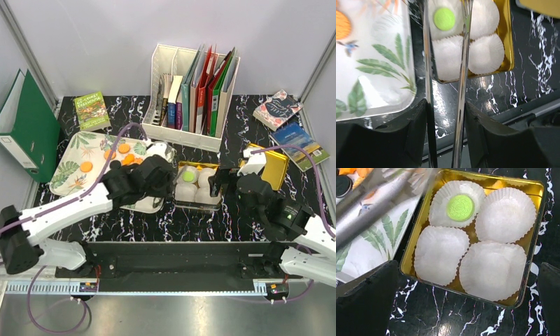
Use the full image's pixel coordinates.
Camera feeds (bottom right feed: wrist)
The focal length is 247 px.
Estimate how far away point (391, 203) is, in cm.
24.7
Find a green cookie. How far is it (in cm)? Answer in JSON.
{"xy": [460, 207], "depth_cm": 39.0}
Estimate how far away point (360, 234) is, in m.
0.25
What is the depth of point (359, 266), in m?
0.42
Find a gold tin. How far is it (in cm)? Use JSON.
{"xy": [533, 239], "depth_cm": 31.2}
